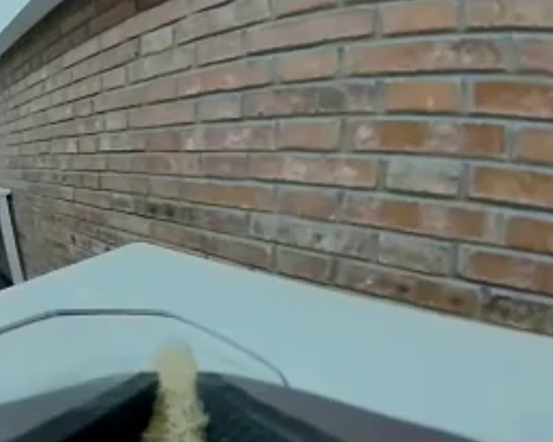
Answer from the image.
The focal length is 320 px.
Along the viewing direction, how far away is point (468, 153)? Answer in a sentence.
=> Point (468, 153) appears at a camera distance of 45.5 cm.
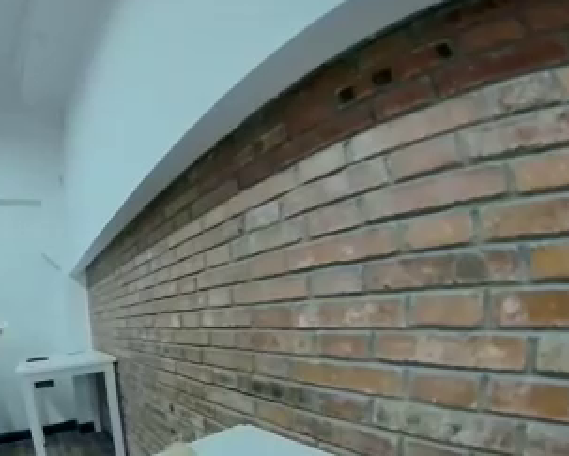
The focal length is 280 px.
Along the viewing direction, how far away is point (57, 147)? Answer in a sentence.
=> Point (57, 147) appears at a camera distance of 222.6 cm.
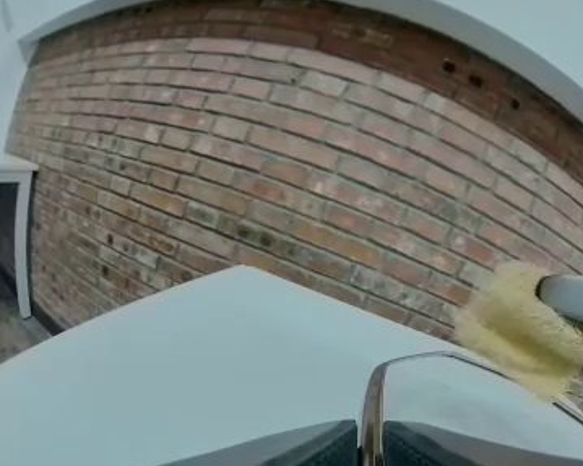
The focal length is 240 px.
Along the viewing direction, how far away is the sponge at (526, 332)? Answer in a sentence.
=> The sponge at (526, 332) appears at a camera distance of 9.1 cm.
